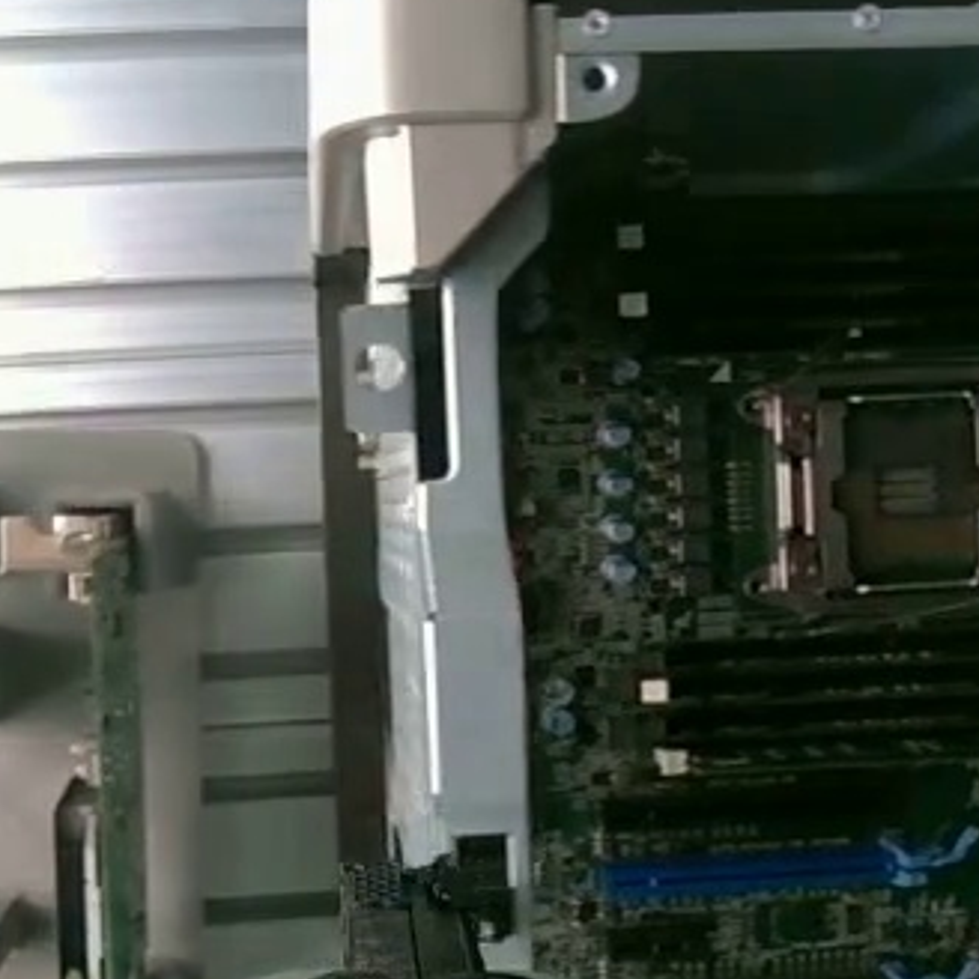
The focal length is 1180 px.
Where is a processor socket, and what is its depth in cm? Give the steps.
Pixel: (908, 485)
Endpoints: (895, 370), (906, 591)
Span in the image = √((906 - 895)² + (591 - 370)²) = 221 px
True span ≈ 6.8 cm
Distance = focal length · true span / span in the image = 1180 · 6.8 / 221 = 36.3 cm
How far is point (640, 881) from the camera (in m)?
0.36
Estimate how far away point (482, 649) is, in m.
0.21
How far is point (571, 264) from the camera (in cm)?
35.6
